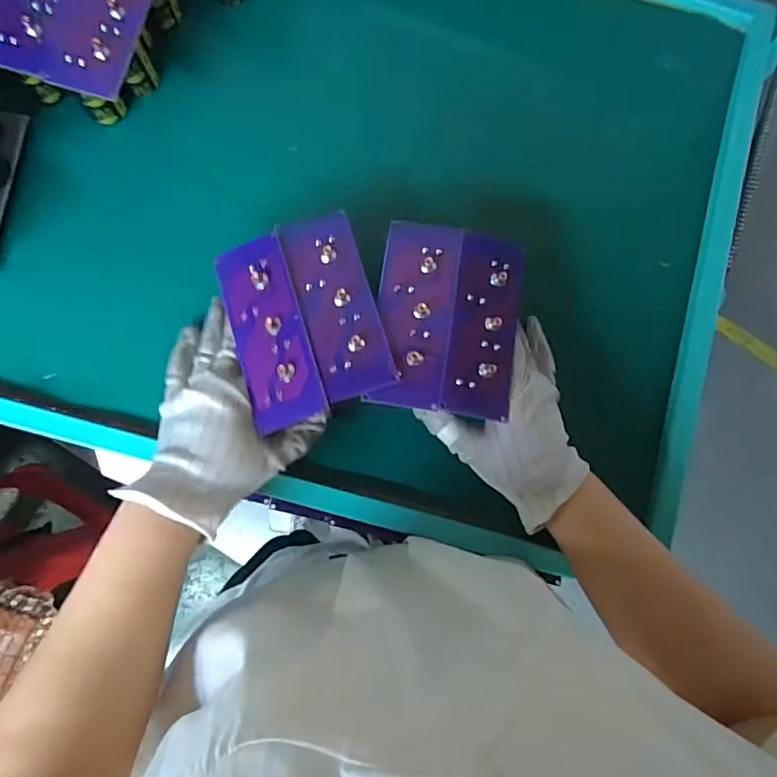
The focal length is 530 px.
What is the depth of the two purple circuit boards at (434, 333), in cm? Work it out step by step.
Endpoints: (455, 227), (434, 410)
Actual size ≈ 13.4 cm
Apparent size = √((455 - 434)² + (410 - 227)²) = 184 px
Distance = focal length × actual size / apparent size = 530 × 13.4 / 184 = 38.6 cm
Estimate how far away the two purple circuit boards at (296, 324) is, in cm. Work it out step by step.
Endpoints: (269, 234), (326, 412)
Actual size ≈ 13.3 cm
Apparent size = √((326 - 269)² + (412 - 234)²) = 187 px
Distance = focal length × actual size / apparent size = 530 × 13.3 / 187 = 37.7 cm
